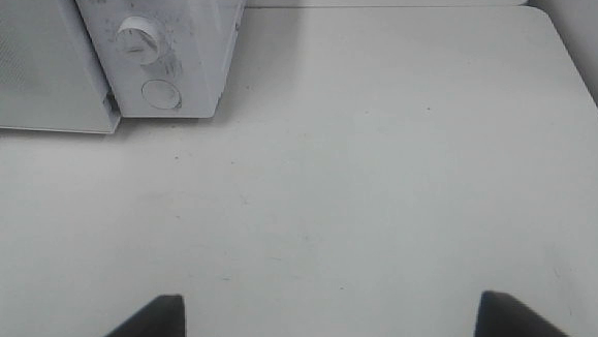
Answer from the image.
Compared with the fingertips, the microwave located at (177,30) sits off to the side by 0.12 m to the left.
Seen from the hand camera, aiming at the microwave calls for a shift up.
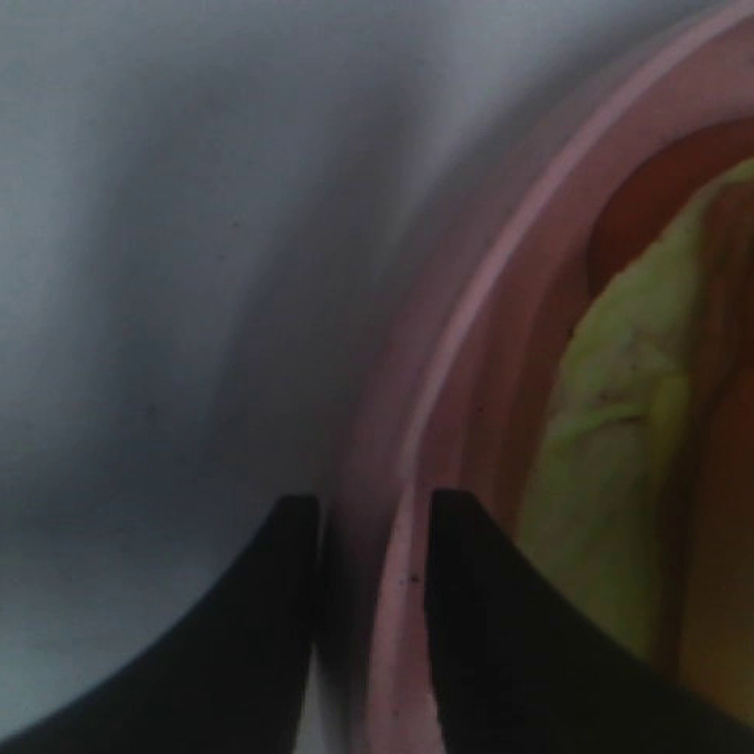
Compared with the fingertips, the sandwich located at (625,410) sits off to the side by 0.04 m to the right.
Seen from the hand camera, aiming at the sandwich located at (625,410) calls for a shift up.
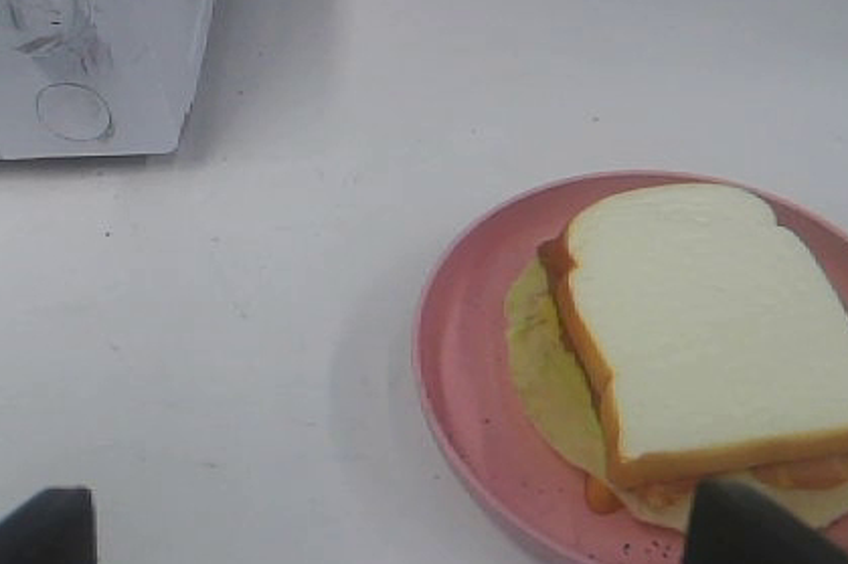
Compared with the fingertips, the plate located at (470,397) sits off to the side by 0.04 m to the right.
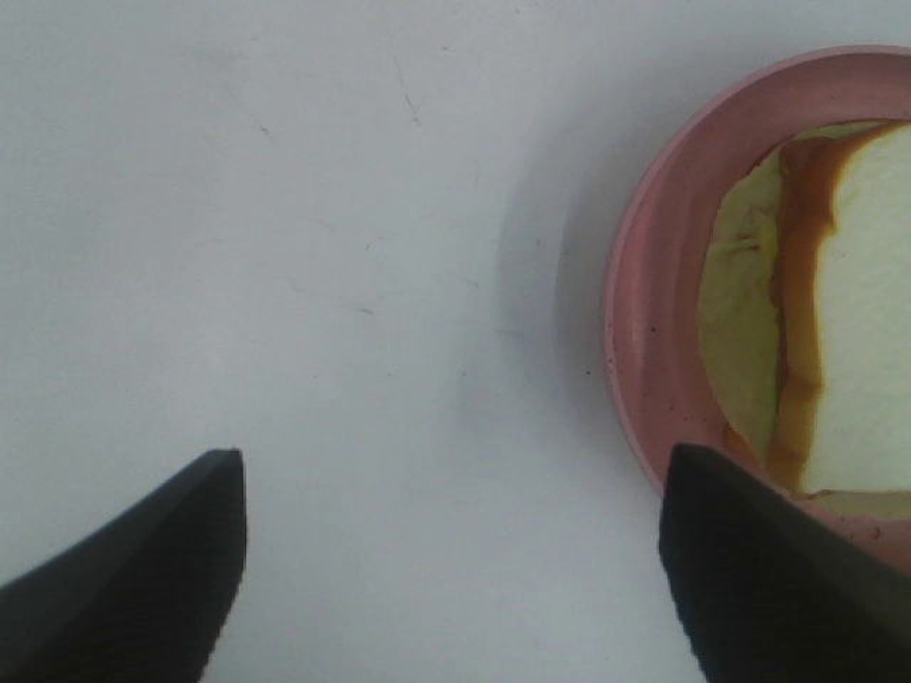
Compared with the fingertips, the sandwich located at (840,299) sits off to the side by 0.13 m to the right.
